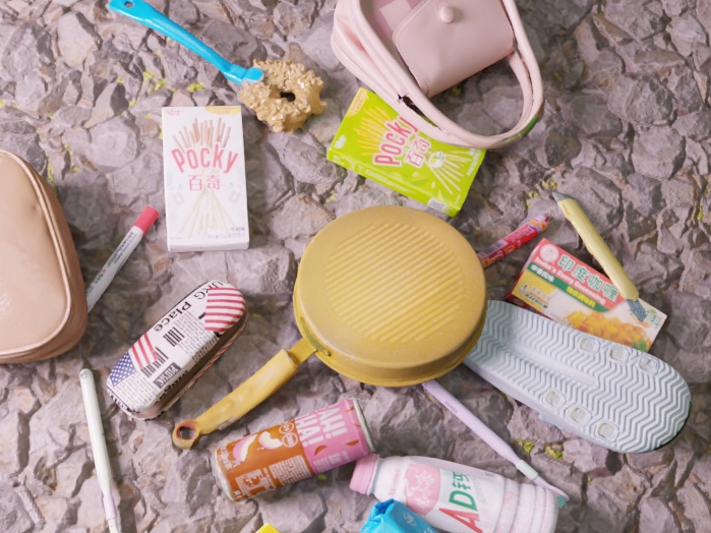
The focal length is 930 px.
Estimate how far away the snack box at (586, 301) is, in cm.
99.1
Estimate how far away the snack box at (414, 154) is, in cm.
101.4
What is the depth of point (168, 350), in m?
0.87
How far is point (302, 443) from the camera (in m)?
0.86
